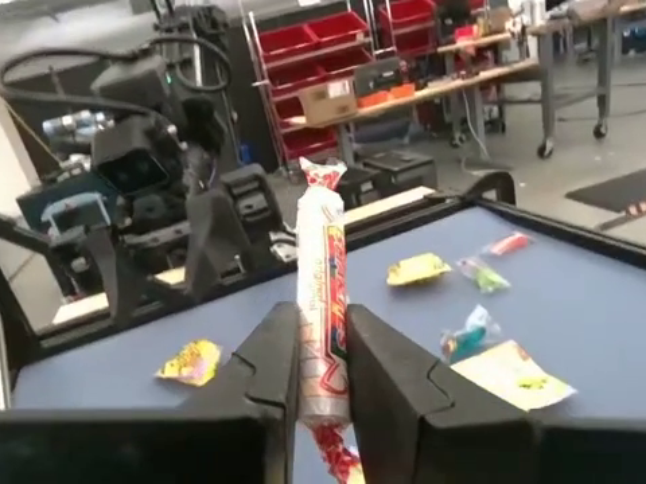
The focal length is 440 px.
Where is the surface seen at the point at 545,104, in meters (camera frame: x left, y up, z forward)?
(-1.693, 1.055, 3.480)

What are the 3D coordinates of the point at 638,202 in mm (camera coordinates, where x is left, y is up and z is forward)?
(-1719, 217, 2527)

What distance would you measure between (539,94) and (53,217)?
380.6cm

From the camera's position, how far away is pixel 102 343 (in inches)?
22.95

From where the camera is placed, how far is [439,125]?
173.61 inches

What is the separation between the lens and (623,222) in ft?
7.720

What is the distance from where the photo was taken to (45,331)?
61.8 cm

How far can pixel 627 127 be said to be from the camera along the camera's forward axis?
12.397 feet

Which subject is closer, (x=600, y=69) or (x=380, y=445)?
(x=380, y=445)

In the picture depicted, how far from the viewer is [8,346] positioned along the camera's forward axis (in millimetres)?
548

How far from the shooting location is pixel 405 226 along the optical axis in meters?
0.712

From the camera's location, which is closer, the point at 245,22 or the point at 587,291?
the point at 587,291

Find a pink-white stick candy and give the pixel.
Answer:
[320,256]

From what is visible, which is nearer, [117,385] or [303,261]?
[303,261]

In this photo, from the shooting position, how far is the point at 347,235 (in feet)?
2.347

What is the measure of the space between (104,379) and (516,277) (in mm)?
502

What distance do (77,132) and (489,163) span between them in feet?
9.977

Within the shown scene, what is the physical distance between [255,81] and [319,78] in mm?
632
